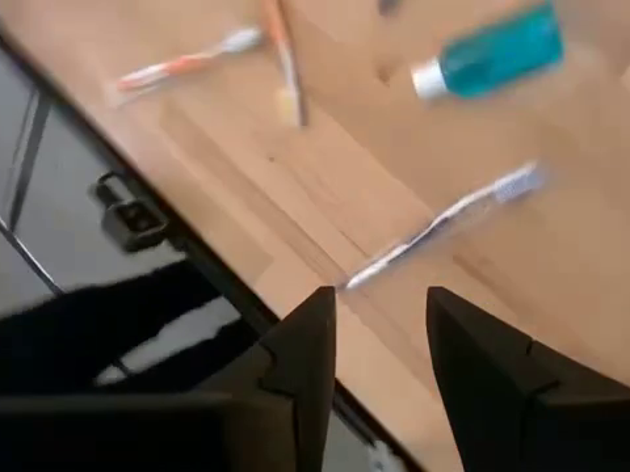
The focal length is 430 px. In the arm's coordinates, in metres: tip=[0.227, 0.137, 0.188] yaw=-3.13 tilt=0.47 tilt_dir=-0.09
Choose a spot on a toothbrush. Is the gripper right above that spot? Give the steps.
Toothbrush: pixel (524, 181)
Where the gripper would land: (501, 175)
Error right in the picture ≈ 0.014 m
Error up in the picture ≈ -0.002 m
Picture right, in the arm's axes = (cos(yaw), sin(yaw)) = (cos(-3.13), sin(-3.13)) = (-1.000, -0.012)
Picture up, in the arm's axes = (-sin(yaw), cos(yaw)) = (0.012, -1.000)
Move = error right × picture right + error up × picture up = 0.014 × (-1.000, -0.012) + (-0.002) × (0.012, -1.000) = (-0.014, 0.002) m
Goal = tip + move = (0.227, 0.137) + (-0.014, 0.002) = (0.213, 0.139) m
Length of the move = √((-0.014)² + 0.002²) = 0.014 m
Lined up (within 0.02 m)? 0.014 < 0.02, so yes
